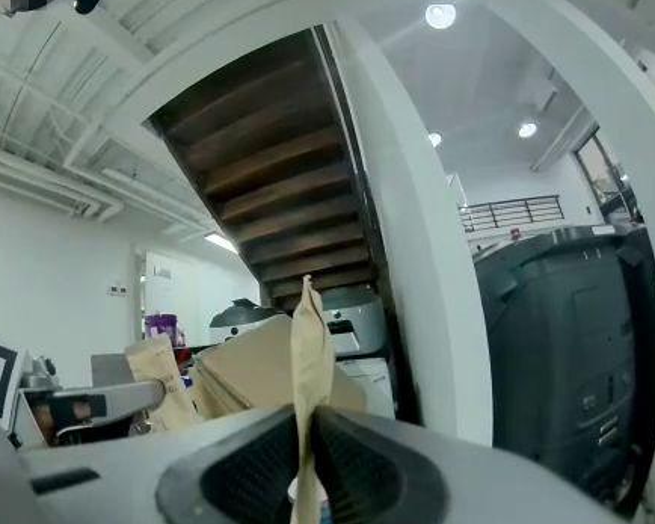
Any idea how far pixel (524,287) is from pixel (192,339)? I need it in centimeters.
335 centimeters
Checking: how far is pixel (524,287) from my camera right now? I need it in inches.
21 inches
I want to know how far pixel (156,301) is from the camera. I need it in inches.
90 inches
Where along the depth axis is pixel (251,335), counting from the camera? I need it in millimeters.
519 millimeters
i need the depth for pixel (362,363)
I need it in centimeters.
95 centimeters
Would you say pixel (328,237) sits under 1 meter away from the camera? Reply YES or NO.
NO
